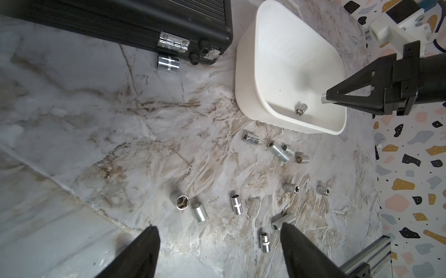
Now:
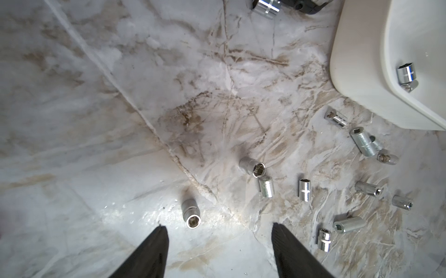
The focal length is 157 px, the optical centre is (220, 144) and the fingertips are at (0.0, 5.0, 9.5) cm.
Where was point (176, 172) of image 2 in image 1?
[104, 225]
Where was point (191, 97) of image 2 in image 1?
[108, 151]
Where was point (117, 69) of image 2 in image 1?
[19, 143]
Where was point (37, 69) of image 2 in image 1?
out of view
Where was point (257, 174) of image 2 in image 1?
[184, 206]
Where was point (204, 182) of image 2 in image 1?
[136, 225]
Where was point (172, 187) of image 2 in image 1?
[101, 240]
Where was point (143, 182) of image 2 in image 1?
[66, 245]
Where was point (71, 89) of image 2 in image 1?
out of view
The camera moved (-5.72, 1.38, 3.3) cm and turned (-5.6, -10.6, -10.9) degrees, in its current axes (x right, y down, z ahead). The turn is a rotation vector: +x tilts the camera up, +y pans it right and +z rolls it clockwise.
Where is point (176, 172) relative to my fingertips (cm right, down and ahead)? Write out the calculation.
Match in image 1: (104, 225)
Lens distortion: small
Without the rotation = (104, 225) rotated by (5.6, 10.6, 10.9) degrees = (137, 182)
Shift in x = 137 - 176 = -39 px
Pixels from centre = 137 - 220 = -83 px
Depth = (focal length · move right - pixels from centre · move ahead) / shift = (157 · (-5.72) - (-83) · 3.3) / (-39) = (-898.04 - (-273.9)) / (-39) = -624.14 / (-39) = 16.0 cm
Right of the camera ≈ -4.5 cm
Down from the camera ≈ 2.7 cm
Offset = (right, down, depth) - fingertips = (-4.5, 2.7, 16.0) - (0.0, 5.0, 9.5) = (-4.5, -2.3, 6.5) cm
Would the fingertips close on that exact spot? no
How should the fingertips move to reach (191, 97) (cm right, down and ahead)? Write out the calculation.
Match in image 1: (108, 151)
Lens distortion: small
Without the rotation = (108, 151) rotated by (5.6, 10.6, 10.9) degrees = (148, 119)
Shift in x = 148 - 191 = -43 px
Pixels from centre = 148 - 220 = -72 px
Depth = (focal length · move right - pixels from centre · move ahead) / shift = (157 · (-5.72) - (-72) · 3.3) / (-43) = (-898.04 - (-237.6)) / (-43) = -660.44 / (-43) = 15.4 cm
Right of the camera ≈ -2.9 cm
Down from the camera ≈ -4.3 cm
Offset = (right, down, depth) - fingertips = (-2.9, -4.3, 15.4) - (0.0, 5.0, 9.5) = (-2.9, -9.3, 5.9) cm
Would the fingertips close on that exact spot? no
